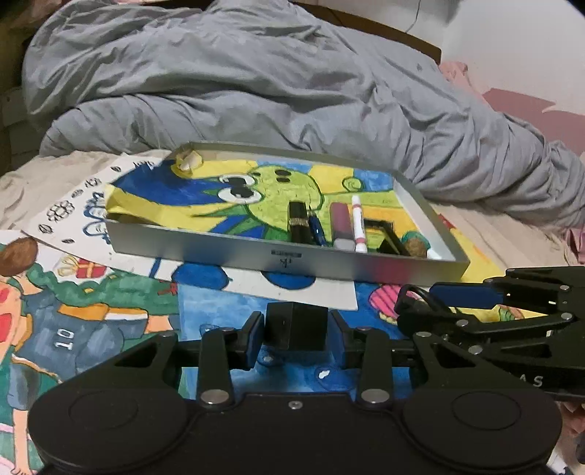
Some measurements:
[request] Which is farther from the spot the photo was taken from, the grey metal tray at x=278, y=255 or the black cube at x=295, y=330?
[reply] The grey metal tray.
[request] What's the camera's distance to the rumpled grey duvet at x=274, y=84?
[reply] 40.5cm.
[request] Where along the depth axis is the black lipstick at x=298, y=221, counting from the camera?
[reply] 26.7cm.
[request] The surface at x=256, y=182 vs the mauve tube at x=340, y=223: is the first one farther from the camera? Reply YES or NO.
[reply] YES.
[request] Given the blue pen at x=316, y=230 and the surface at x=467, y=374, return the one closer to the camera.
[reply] The surface at x=467, y=374.
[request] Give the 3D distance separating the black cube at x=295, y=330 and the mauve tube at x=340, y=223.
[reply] 17.4cm.
